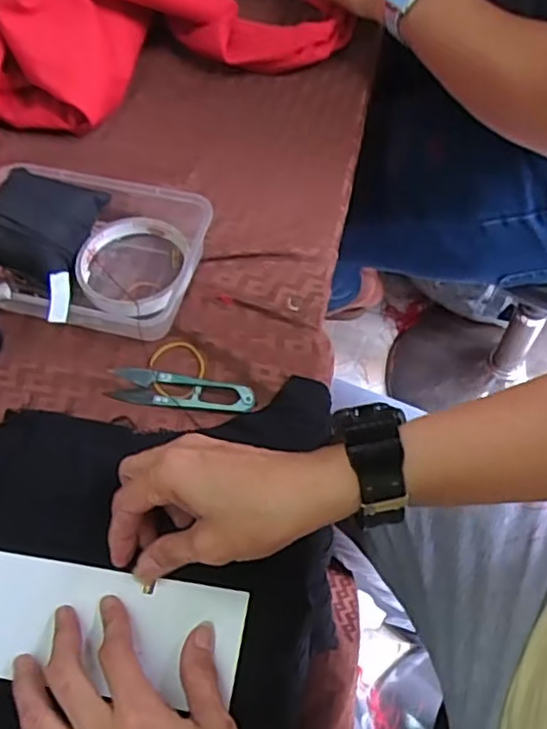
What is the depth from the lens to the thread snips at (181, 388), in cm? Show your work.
Opposite edges: (111, 392), (253, 409)
Physical size across the view ≈ 9.8 cm
Size in pixels = √((253 - 111)² + (409 - 392)²) = 143 px
Focal length ≈ 650 px
Distance from the camera = focal length × physical size / size in pixels = 650 × 9.8 / 143 = 44.5 cm
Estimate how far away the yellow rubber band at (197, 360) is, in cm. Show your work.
Opposite edges: (156, 387), (206, 363)
Physical size across the view ≈ 3.9 cm
Size in pixels = √((206 - 156)² + (387 - 363)²) = 55 px
Distance from the camera = focal length × physical size / size in pixels = 650 × 3.9 / 55 = 46.1 cm
